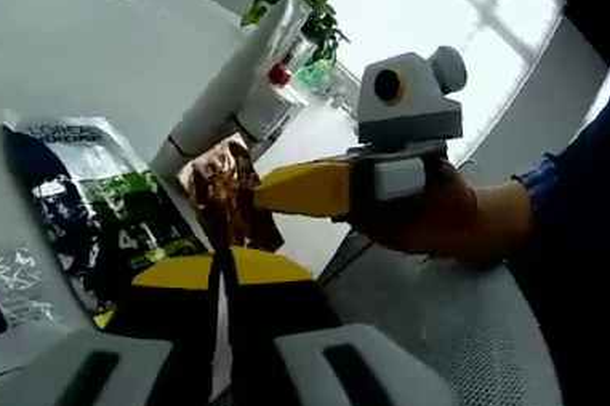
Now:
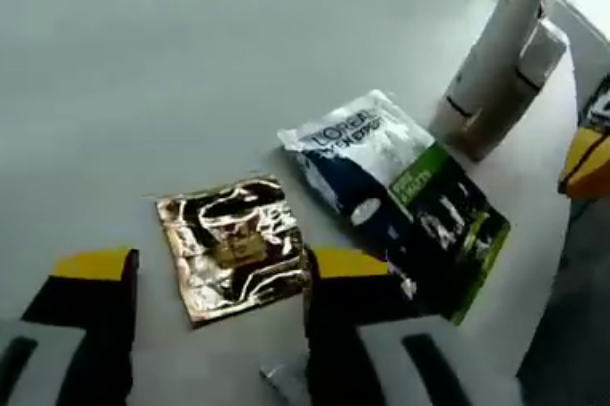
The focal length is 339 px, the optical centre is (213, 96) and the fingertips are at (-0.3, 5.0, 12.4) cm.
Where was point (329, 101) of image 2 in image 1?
[60, 111]
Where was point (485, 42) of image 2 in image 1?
[211, 87]
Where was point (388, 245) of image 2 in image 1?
[58, 220]
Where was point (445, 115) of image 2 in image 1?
[167, 153]
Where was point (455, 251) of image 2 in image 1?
[133, 255]
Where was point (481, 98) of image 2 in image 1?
[197, 139]
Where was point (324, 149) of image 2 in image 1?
[33, 136]
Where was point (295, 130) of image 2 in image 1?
[18, 116]
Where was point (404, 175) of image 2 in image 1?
[101, 180]
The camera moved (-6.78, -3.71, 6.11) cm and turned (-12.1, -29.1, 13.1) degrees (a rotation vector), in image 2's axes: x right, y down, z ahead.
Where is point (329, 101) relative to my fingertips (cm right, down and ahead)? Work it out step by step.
In image 1: (60, 111)
Lens distortion: too large to triangulate
Estimated depth ≈ 23.1 cm
Right of the camera ≈ 8.2 cm
Down from the camera ≈ 0.3 cm
From the fingertips = (right, down, depth) - fingertips = (8.2, 0.3, 23.1) - (-0.3, 5.0, 12.4) = (8.5, -4.7, 10.7) cm
Is that point where the fingertips would close? no
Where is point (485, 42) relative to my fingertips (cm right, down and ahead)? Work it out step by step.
In image 1: (211, 87)
Lens distortion: too large to triangulate
Estimated depth ≈ 17.2 cm
Right of the camera ≈ 18.5 cm
Down from the camera ≈ -3.7 cm
From the fingertips = (right, down, depth) - fingertips = (18.5, -3.7, 17.2) - (-0.3, 5.0, 12.4) = (18.8, -8.7, 4.8) cm
Is that point where the fingertips would close? no
